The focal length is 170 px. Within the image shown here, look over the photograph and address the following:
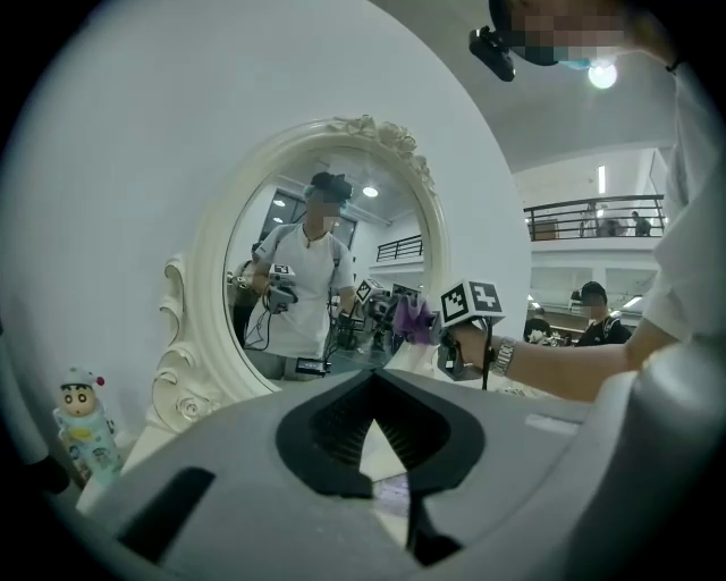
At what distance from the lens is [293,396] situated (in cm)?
7.3

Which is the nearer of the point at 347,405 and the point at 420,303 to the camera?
the point at 347,405

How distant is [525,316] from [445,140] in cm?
151.1

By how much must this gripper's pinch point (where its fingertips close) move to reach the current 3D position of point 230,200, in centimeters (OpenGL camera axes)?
(-21.6, 18.9, -9.5)

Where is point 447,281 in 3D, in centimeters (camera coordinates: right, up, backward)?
(21.7, 1.8, -43.8)

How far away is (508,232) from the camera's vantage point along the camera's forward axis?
2.542 ft

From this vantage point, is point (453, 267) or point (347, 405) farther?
point (453, 267)

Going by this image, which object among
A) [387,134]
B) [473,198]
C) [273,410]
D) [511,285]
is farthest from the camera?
[511,285]

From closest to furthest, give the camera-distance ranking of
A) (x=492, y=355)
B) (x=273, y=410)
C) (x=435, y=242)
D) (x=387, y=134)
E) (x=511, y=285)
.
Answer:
(x=273, y=410), (x=492, y=355), (x=387, y=134), (x=435, y=242), (x=511, y=285)

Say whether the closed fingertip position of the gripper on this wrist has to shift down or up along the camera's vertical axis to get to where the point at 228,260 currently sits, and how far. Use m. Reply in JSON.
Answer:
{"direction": "up", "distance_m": 0.099}

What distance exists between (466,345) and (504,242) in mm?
779

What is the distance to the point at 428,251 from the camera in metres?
0.448

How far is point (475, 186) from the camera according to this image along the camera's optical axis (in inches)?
21.62

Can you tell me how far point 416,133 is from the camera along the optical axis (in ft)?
1.240

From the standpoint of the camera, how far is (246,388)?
0.225m

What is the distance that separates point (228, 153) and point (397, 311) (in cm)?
47.4

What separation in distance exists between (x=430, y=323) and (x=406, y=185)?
34.5 centimetres

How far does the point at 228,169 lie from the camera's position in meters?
0.193

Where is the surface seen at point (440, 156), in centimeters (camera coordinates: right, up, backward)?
(22.9, 41.3, -43.2)

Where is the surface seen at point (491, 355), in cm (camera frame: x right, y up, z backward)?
(19.1, -10.3, -21.9)

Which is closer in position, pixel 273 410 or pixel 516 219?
pixel 273 410

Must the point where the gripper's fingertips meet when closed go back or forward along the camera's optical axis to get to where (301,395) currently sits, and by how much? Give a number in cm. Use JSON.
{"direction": "back", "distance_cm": 3.6}

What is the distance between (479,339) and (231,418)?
29.9cm

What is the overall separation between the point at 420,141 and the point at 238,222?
0.498 m

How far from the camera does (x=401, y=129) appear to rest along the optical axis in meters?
0.308

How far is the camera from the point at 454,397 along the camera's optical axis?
0.224 ft

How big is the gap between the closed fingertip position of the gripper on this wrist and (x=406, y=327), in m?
0.319
